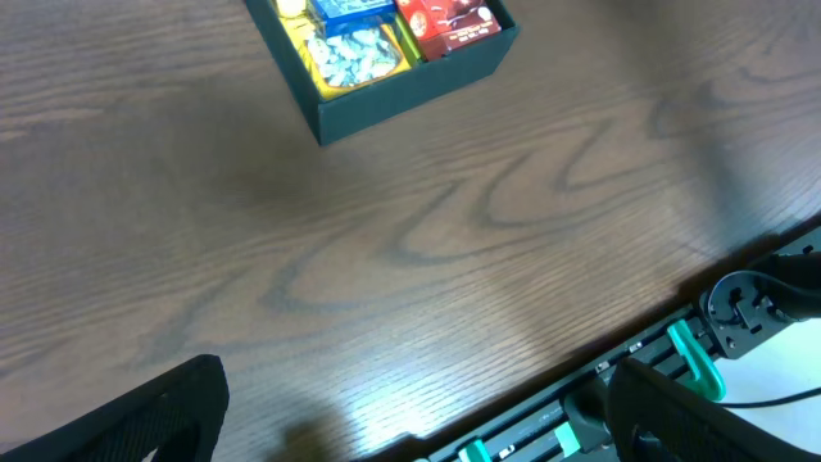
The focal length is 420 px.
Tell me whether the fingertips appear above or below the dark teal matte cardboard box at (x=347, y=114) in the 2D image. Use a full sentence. The fingertips appear below the dark teal matte cardboard box at (x=347, y=114) in the 2D image.
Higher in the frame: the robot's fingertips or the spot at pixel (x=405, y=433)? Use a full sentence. The robot's fingertips are higher in the frame.
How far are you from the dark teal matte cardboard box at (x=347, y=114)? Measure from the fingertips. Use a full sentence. Right now, the dark teal matte cardboard box at (x=347, y=114) is 305 mm from the gripper tips.
